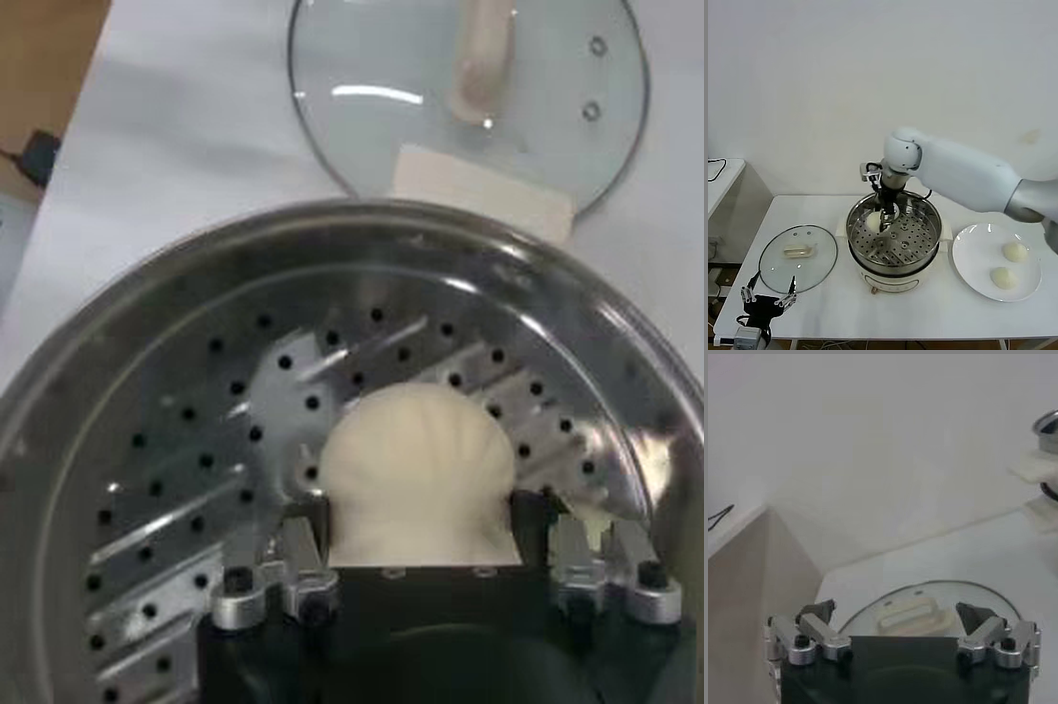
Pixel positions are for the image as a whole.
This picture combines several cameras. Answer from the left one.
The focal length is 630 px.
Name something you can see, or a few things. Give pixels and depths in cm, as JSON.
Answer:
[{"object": "perforated tray", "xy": [163, 498], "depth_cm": 28.9}]

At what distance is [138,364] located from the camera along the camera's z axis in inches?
11.41

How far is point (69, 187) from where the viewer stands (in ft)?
1.565

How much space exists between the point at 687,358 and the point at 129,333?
0.394 meters

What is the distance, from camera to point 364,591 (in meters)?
0.155

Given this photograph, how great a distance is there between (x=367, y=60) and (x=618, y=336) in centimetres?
33.9

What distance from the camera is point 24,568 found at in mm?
268

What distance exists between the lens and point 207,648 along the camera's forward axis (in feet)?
0.467

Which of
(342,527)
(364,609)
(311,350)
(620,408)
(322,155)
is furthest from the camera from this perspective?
(322,155)

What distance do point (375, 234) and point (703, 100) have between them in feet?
1.259

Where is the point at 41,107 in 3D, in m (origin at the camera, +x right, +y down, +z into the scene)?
(-0.584, -0.459, 1.231)

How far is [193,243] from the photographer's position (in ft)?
0.768

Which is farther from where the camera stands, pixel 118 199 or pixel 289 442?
pixel 118 199

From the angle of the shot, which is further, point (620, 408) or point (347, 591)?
point (620, 408)

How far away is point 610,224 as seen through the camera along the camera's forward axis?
46.8 centimetres

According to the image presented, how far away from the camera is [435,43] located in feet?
1.594

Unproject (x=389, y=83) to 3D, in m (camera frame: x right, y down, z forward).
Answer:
(0.029, -0.205, 0.482)

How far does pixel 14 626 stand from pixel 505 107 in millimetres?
445
